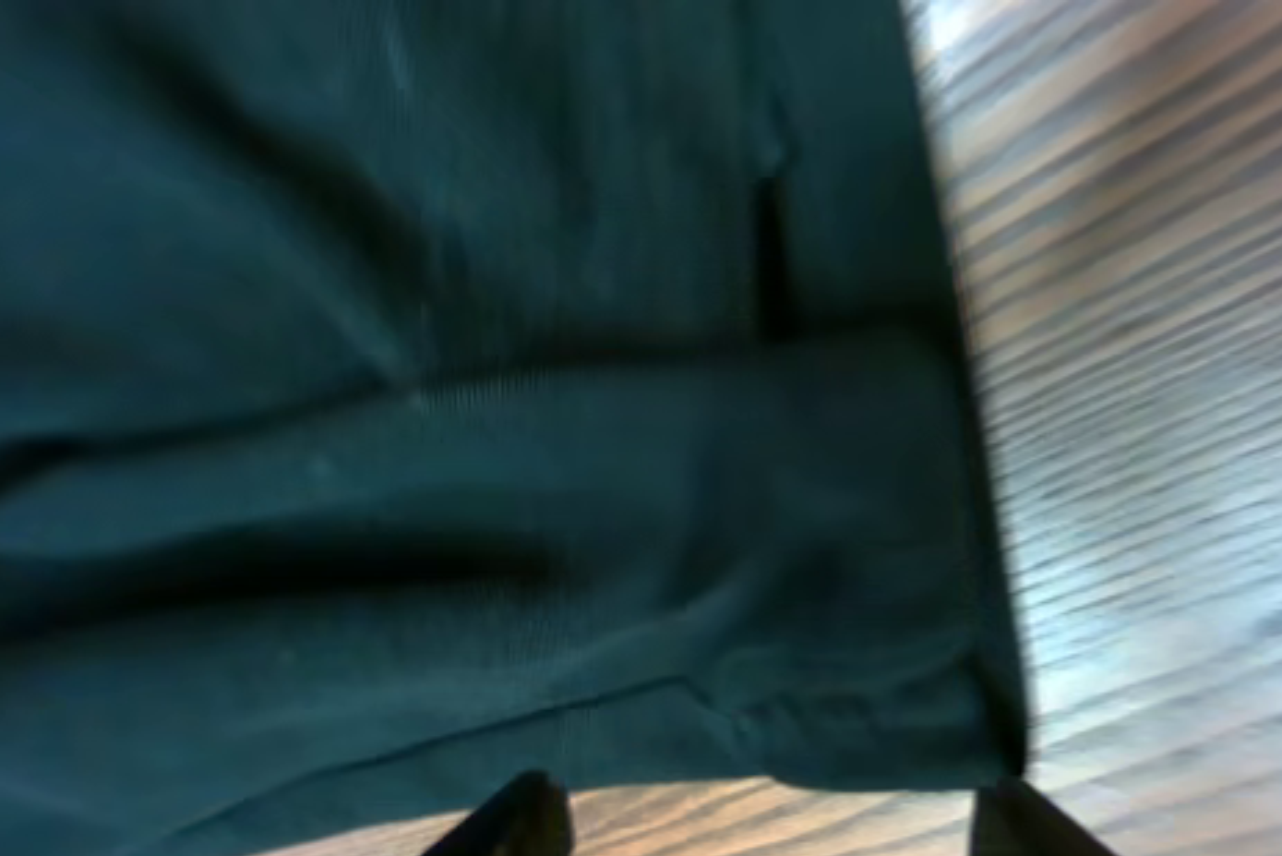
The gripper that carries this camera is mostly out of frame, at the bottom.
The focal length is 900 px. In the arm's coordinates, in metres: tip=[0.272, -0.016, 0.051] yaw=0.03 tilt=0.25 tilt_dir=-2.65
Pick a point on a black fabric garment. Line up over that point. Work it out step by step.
Black fabric garment: at (433, 472)
Where the gripper would land: (850, 529)
Gap right in the image ~ -0.075 m
Gap up in the image ~ 0.000 m
Image right, in the arm's axes = (cos(yaw), sin(yaw)) = (cos(0.03), sin(0.03)) = (1.000, 0.030)
Image up, in the arm's axes = (-sin(yaw), cos(yaw)) = (-0.030, 1.000)
Move = gap right * image right + gap up * image up = -0.075 * (1.000, 0.030) + 0.000 * (-0.030, 1.000) = (-0.075, -0.002) m
Goal = tip + move = (0.272, -0.016) + (-0.075, -0.002) = (0.197, -0.018) m
Length of the move = sqrt((-0.075)**2 + (-0.002)**2) = 0.075 m
Lined up already (within 0.02 m)? 0.075 >= 0.02, so no
